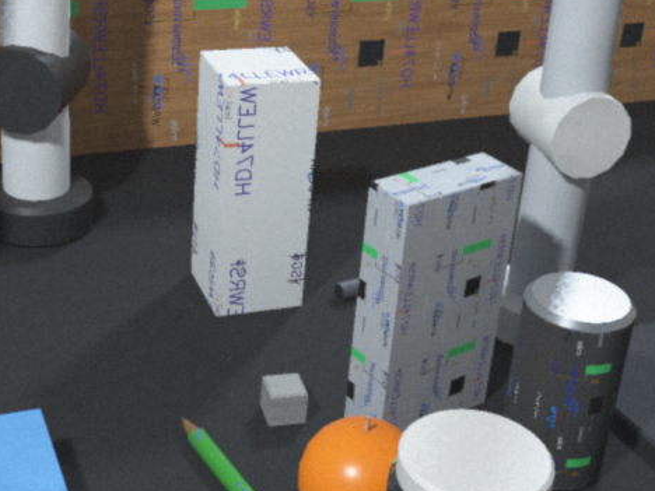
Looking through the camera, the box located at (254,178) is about 86.4 centimeters away.
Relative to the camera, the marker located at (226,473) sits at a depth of 73.5 centimeters.
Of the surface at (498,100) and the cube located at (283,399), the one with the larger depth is the surface at (498,100).
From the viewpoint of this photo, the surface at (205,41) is 113.8 centimeters away.
